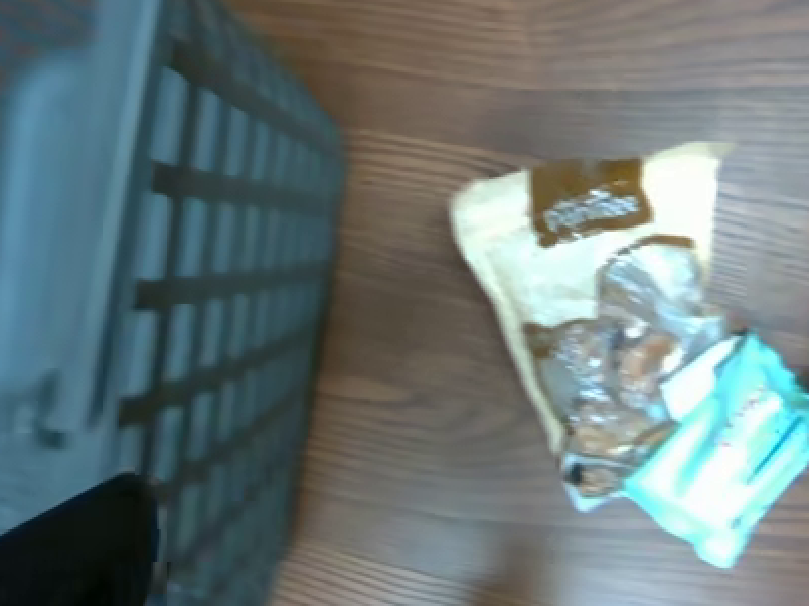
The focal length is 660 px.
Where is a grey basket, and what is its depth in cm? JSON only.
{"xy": [107, 278], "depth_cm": 15.1}
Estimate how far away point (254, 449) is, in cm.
32.0
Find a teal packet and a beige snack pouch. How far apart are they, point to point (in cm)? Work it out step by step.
Teal packet: pixel (759, 427), depth: about 37.0 cm
Beige snack pouch: pixel (580, 232), depth: about 37.1 cm
Difference across the image: about 15.0 cm
Depth difference = 37.1 - 37.0 = 0.1 cm
Straight-line distance = sqrt(difference across the image^2 + depth difference^2) = sqrt(15.0^2 + 0.1^2) = 15.0 cm
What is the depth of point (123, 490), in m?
0.09
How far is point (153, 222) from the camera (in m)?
0.18
